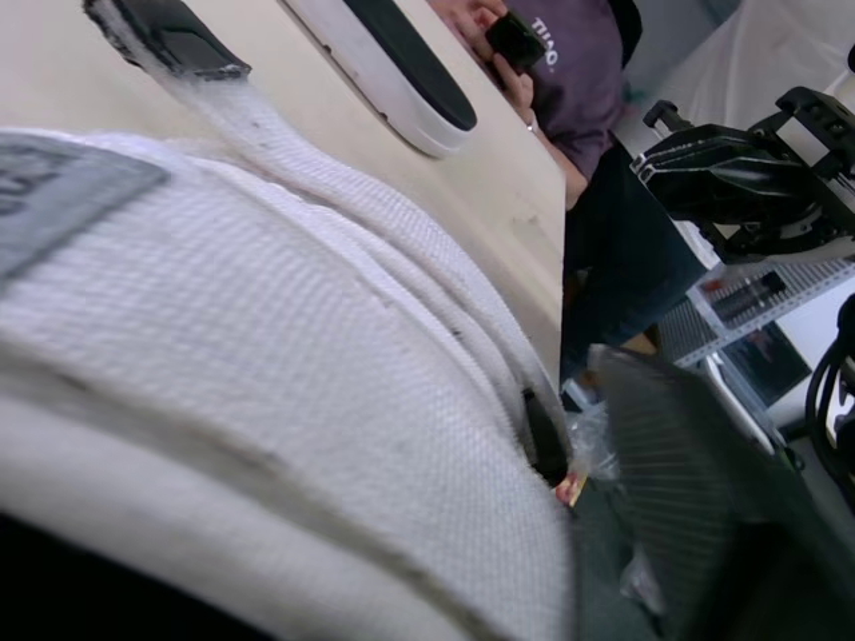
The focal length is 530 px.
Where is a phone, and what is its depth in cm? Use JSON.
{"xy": [515, 40], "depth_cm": 76.0}
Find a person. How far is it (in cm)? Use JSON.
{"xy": [561, 68], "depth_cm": 94.8}
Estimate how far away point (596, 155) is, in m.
1.029
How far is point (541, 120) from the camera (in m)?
1.000
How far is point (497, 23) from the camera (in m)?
0.745
